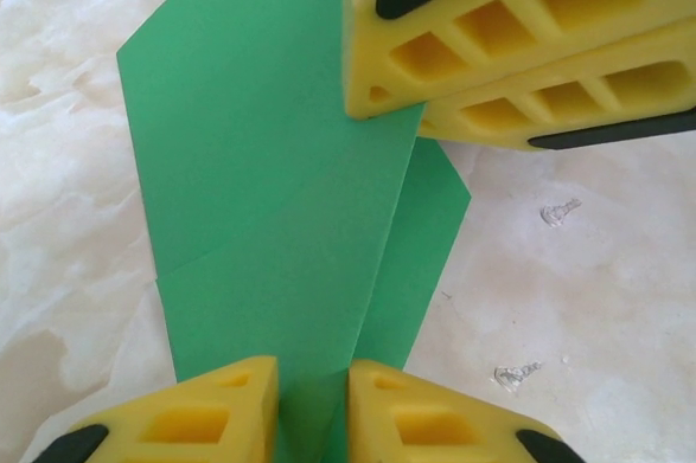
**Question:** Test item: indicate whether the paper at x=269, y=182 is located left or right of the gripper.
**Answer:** Left!

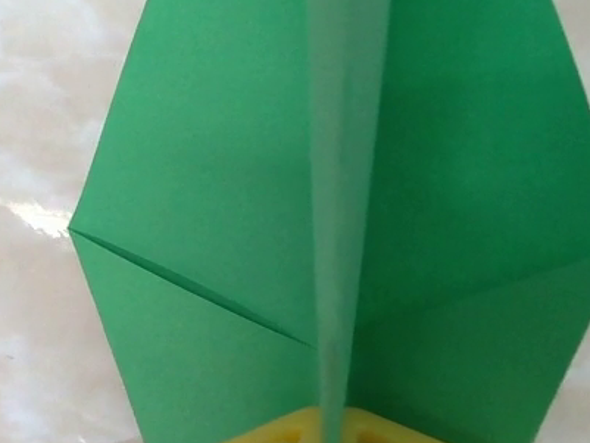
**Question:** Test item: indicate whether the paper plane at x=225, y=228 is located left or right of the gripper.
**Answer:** Left!

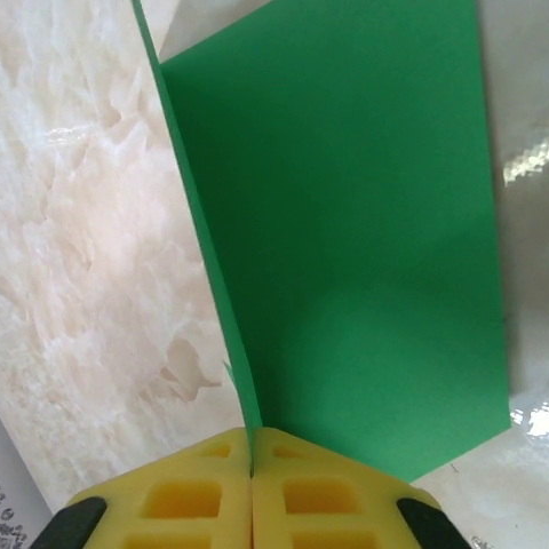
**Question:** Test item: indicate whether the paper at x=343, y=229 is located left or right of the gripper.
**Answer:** Right!

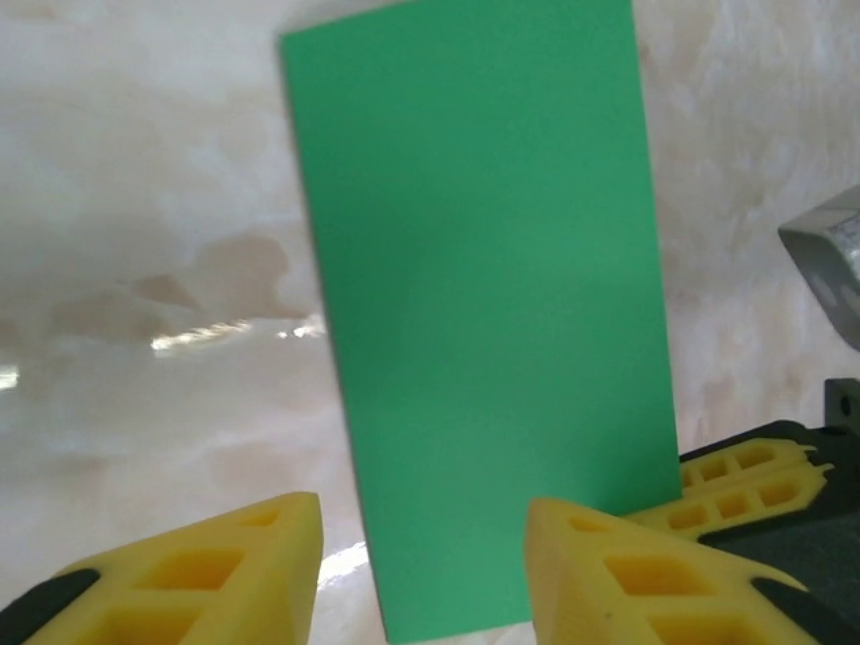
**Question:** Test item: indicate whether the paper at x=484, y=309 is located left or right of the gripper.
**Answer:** Right!

